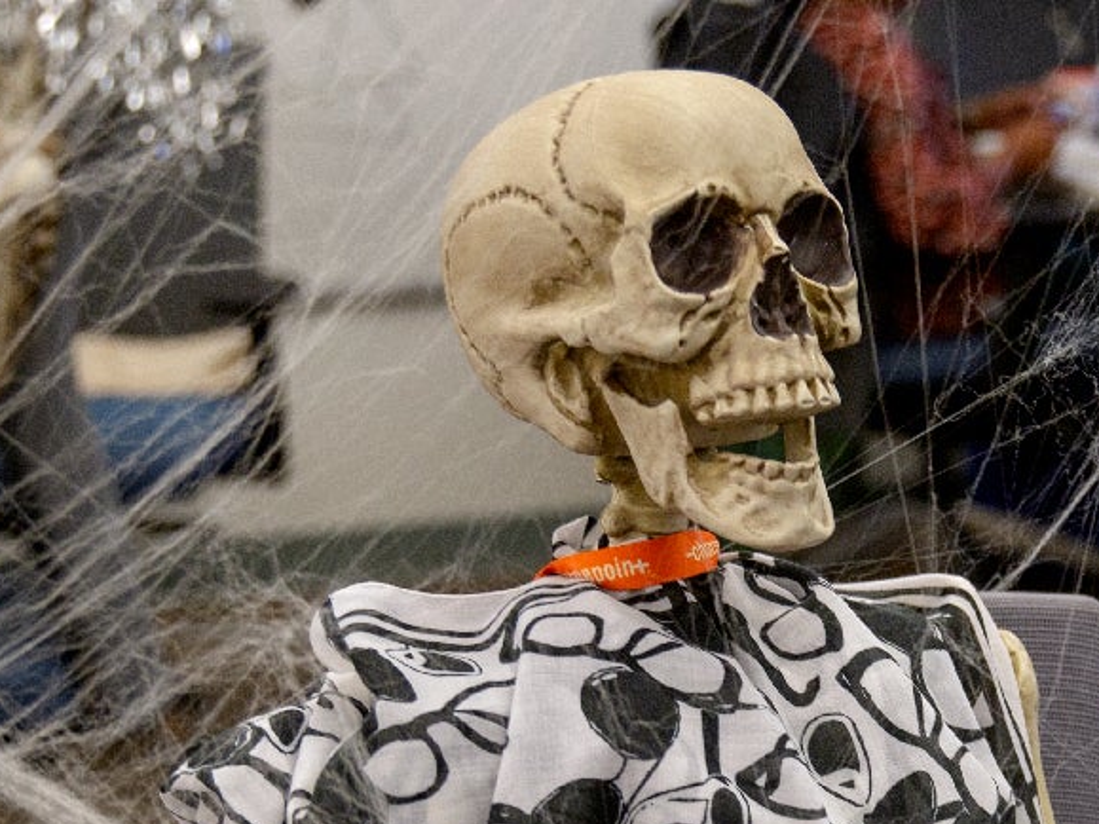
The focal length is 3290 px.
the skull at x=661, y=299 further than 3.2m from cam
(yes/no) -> No.
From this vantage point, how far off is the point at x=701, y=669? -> Approximately 1.34m.
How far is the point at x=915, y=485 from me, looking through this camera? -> Approximately 1.56m.
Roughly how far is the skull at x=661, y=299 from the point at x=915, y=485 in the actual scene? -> Approximately 0.30m.
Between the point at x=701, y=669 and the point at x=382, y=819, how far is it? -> Approximately 0.14m.
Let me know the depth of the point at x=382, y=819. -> Approximately 1.30m.
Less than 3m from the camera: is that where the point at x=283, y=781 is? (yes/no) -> Yes.
